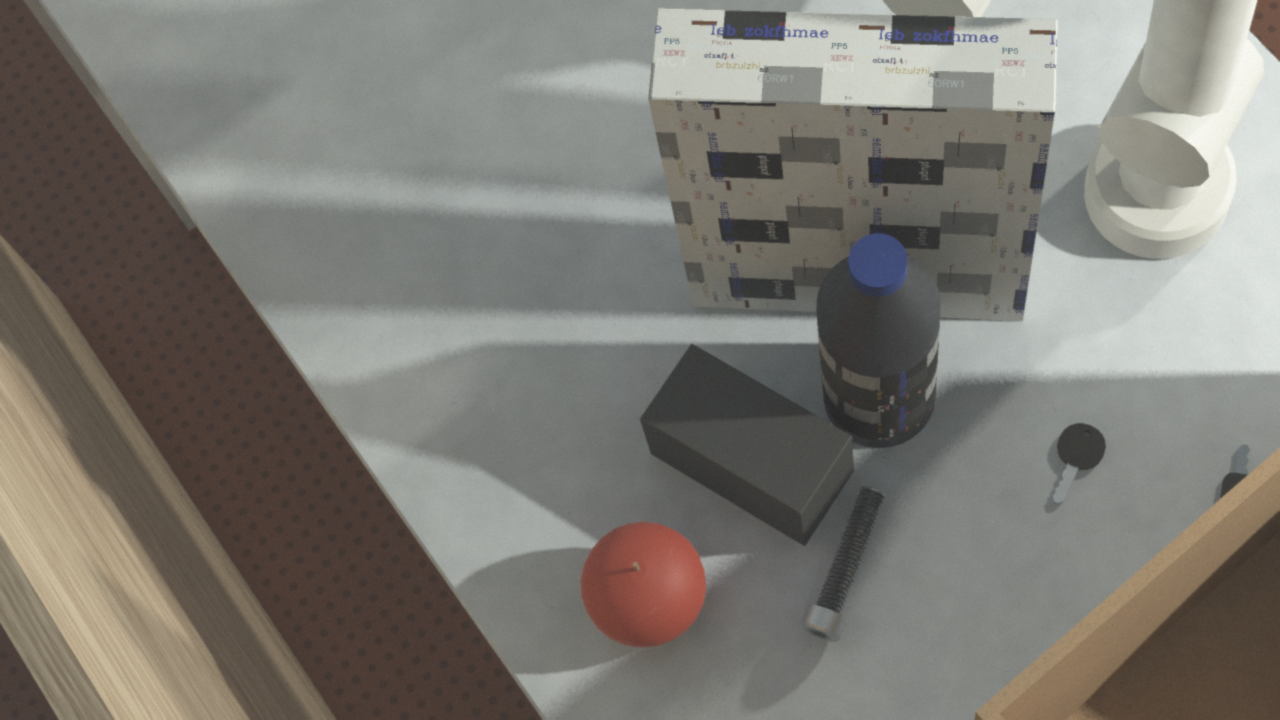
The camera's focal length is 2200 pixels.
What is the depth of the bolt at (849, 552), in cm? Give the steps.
True span ≈ 9.5 cm
Endpoints: (817, 637), (874, 488)
Apparent span = √((874 - 817)² + (637 - 488)²) = 160 px
Depth = focal length · true span / apparent span = 2200 · 9.5 / 160 = 130.6 cm
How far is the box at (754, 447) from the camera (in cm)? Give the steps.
True span ≈ 12.0 cm
Endpoints: (659, 390), (837, 496)
Apparent span = √((837 - 659)² + (496 - 390)²) = 207 px
Depth = focal length · true span / apparent span = 2200 · 12.0 / 207 = 127.5 cm
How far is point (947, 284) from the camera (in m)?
1.28
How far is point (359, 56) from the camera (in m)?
1.44
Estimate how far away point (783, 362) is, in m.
1.33
